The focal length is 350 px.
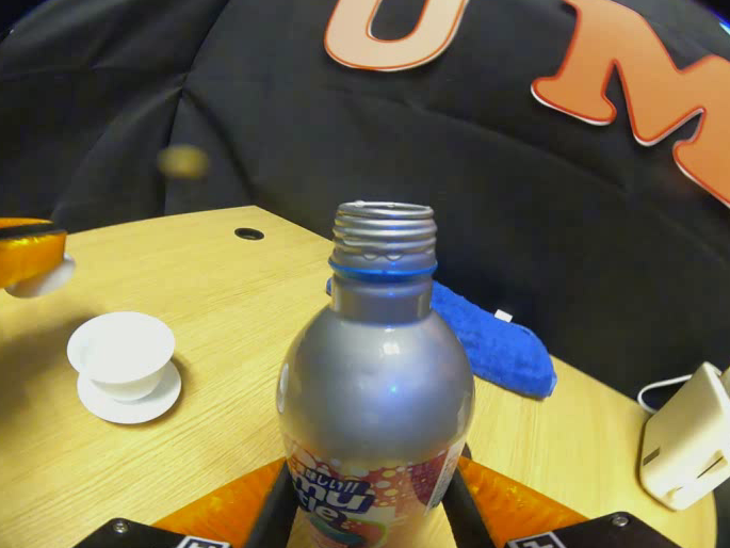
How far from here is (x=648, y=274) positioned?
0.298 metres

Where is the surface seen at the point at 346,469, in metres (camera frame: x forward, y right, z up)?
(0.076, -0.005, -0.058)

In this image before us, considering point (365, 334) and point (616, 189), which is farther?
point (616, 189)

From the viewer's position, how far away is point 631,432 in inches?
11.60

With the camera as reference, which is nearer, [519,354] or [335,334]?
[335,334]

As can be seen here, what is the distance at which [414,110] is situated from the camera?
1.277 feet

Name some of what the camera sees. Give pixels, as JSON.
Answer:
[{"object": "water bottle", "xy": [375, 400]}, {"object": "teacup lid", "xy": [44, 280]}, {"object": "toaster", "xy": [698, 438]}, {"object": "blue cloth", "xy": [495, 347]}, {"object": "bench", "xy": [31, 474]}, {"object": "white saucer", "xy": [127, 411]}]

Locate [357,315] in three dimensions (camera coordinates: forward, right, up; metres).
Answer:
(0.084, -0.002, -0.012)

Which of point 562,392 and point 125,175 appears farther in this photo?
point 125,175

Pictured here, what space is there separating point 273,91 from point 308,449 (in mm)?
591

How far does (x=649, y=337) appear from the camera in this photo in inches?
12.49

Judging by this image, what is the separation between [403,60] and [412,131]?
11.8 centimetres

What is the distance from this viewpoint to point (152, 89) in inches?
19.05

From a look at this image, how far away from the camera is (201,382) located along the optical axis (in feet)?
0.743

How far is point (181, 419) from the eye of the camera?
0.190 m

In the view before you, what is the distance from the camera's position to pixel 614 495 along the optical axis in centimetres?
19.9

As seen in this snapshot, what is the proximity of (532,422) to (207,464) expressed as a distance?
0.301 m

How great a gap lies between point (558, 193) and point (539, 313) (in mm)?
175
